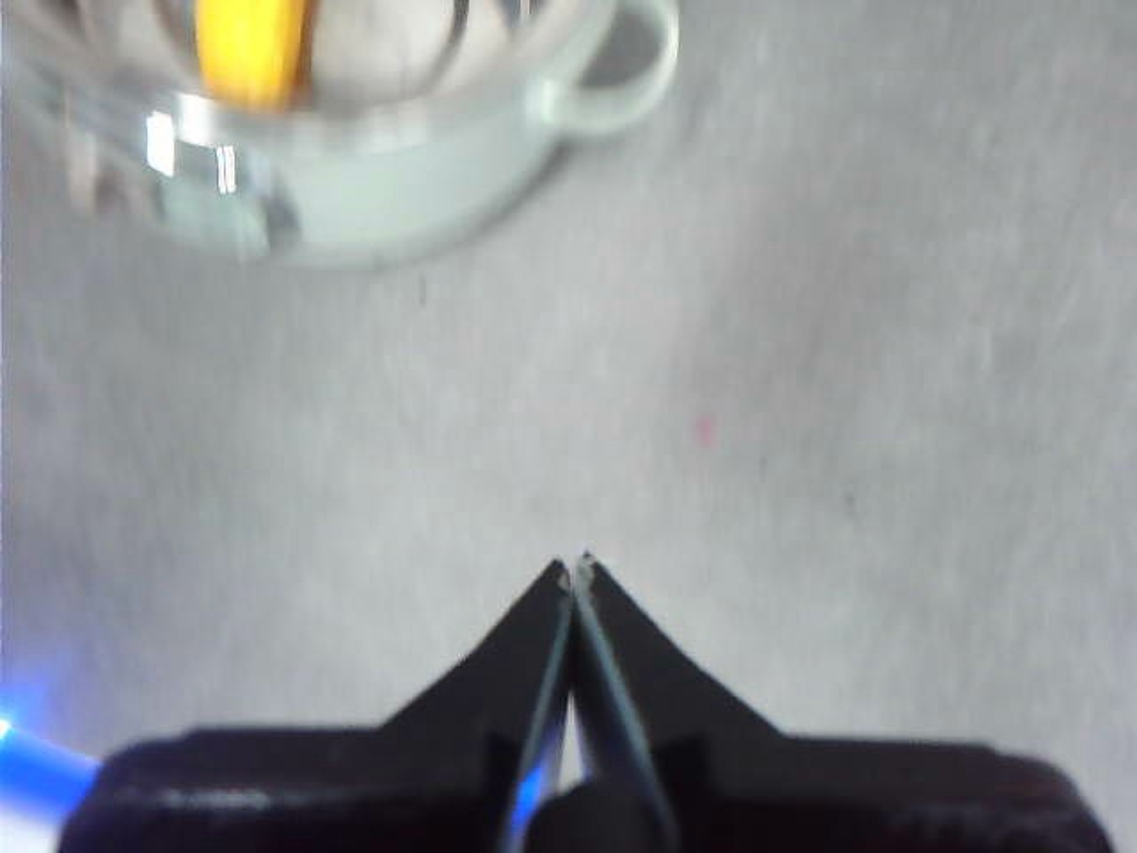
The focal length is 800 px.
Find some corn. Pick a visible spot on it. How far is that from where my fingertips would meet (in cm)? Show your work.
Where the fingertips would meet: at (581, 578), depth ≈ 13.4 cm
Corn: at (251, 47), depth ≈ 34.4 cm
Ahead = object depth − fingertip depth = 34.4 − 13.4 = 21.0 cm
Right of the fingertips ≈ -14.1 cm
Down from the fingertips ≈ -18.7 cm
Straight-line distance = √(ahead² + right² + down²) = √(21.0² + (-14.1)² + (-18.7)²) = 31.5 cm
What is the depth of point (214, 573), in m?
0.358
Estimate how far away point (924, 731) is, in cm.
42.3
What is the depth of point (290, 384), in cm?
37.5
